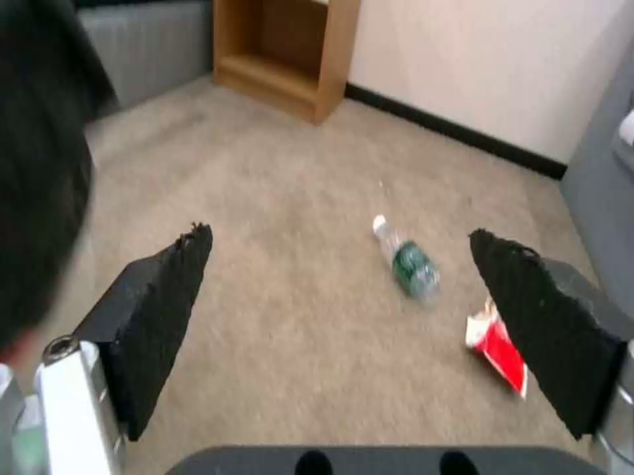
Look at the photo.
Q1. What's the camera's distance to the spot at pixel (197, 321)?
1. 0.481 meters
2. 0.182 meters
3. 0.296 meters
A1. 1

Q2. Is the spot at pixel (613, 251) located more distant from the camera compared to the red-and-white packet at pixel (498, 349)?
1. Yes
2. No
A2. 1

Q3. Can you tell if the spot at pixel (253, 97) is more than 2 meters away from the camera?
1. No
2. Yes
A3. 1

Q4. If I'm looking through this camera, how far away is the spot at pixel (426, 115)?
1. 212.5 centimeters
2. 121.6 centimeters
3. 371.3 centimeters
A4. 2

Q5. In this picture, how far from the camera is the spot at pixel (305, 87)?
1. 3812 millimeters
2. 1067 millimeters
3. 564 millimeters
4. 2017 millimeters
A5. 2

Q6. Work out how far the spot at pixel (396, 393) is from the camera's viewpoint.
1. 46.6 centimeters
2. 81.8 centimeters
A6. 1

